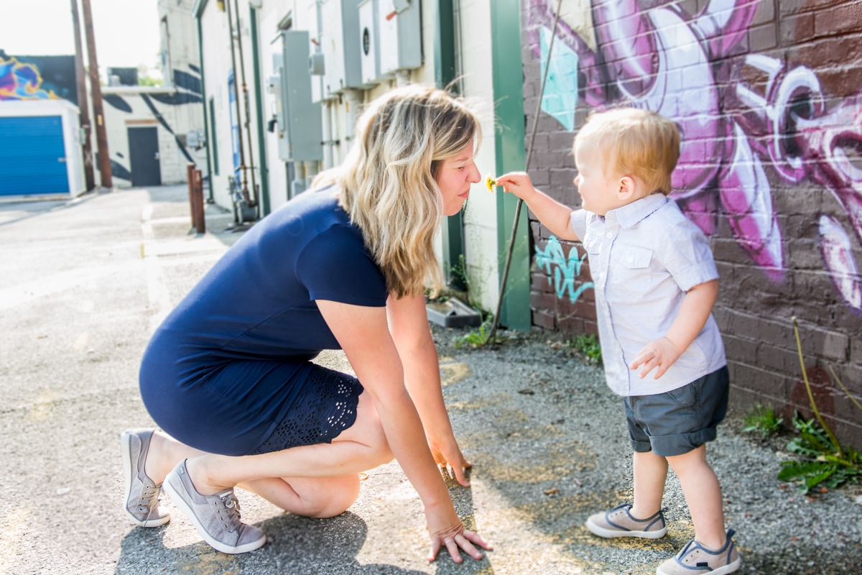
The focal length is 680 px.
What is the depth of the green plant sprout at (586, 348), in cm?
379.7
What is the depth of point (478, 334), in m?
4.215
